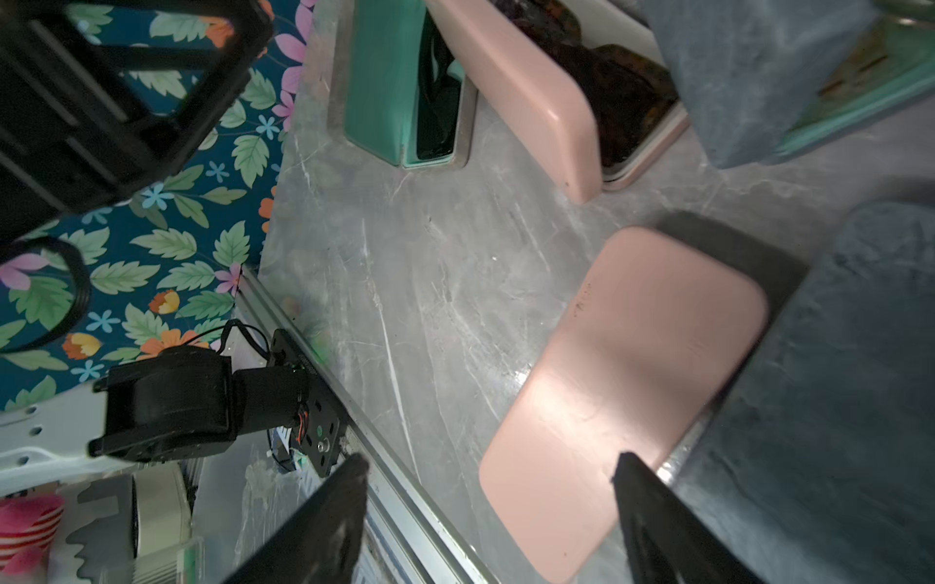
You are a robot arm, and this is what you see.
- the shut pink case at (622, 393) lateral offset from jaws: Right 6.3 cm.
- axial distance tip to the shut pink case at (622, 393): 4.7 cm.
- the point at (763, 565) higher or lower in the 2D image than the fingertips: Lower.
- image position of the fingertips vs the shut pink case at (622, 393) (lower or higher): Lower.
